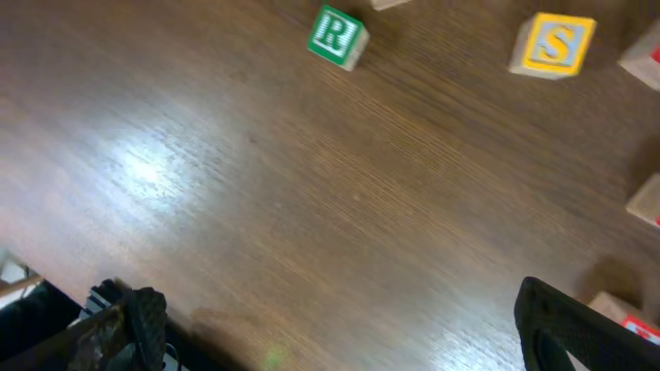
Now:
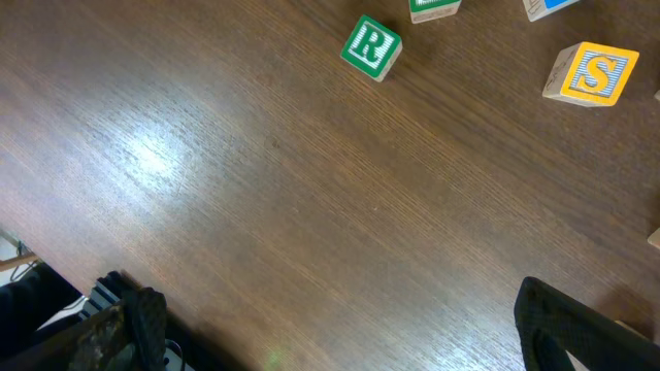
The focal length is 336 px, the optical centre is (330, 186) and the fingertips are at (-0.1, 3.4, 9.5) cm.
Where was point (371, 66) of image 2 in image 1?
[337, 54]
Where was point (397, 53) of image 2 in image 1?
[364, 40]
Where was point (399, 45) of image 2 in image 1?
[362, 32]
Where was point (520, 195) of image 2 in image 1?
[496, 172]
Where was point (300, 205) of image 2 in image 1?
[282, 199]
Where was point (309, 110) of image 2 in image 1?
[283, 104]
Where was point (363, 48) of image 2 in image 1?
[327, 38]
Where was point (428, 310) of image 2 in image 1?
[416, 295]
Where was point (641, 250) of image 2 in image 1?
[621, 219]
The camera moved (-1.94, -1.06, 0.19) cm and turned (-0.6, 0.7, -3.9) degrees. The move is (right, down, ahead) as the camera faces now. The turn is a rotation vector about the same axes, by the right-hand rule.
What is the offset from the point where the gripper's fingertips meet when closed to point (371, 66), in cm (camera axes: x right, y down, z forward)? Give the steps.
In image 1: (337, 54)
Lens distortion: small
With the camera's turn undone = (337, 54) rotated by (0.6, -0.7, 3.9) degrees = (342, 51)
Disparity in x = 342 - 371 = -29 px
Pixels from centre = 342 - 330 = 12 px
Depth = (focal length * move right - pixels from centre * move ahead) / disparity = (336 * (-1.94) - 12 * 0.19) / (-29) = (-651.84 - 2.28) / (-29) = -654.12 / (-29) = 22.6 cm
Right of the camera = (x - centre x) * depth / focal length = (371 - 330) * 22.6 / 336 = 2.8 cm
Down from the camera = (y - centre y) * depth / focal length = (66 - 186) * 22.6 / 336 = -8.1 cm
From the fingertips = (right, down, depth) - fingertips = (2.8, -8.1, 22.6) - (-0.1, 3.4, 9.5) = (2.9, -11.5, 13.1) cm
Between the fingers? no
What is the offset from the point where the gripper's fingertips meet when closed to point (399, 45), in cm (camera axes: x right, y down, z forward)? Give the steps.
In image 1: (362, 32)
Lens distortion: small
With the camera's turn undone = (362, 32) rotated by (0.6, -0.7, 3.9) degrees = (369, 30)
Disparity in x = 369 - 399 = -30 px
Pixels from centre = 369 - 330 = 39 px
Depth = (focal length * move right - pixels from centre * move ahead) / disparity = (336 * (-1.94) - 39 * 0.19) / (-30) = (-651.84 - 7.41) / (-30) = -659.25 / (-30) = 22.0 cm
Right of the camera = (x - centre x) * depth / focal length = (399 - 330) * 22.0 / 336 = 4.5 cm
Down from the camera = (y - centre y) * depth / focal length = (45 - 186) * 22.0 / 336 = -9.2 cm
From the fingertips = (right, down, depth) - fingertips = (4.5, -9.2, 22.0) - (-0.1, 3.4, 9.5) = (4.6, -12.6, 12.5) cm
Between the fingers? no
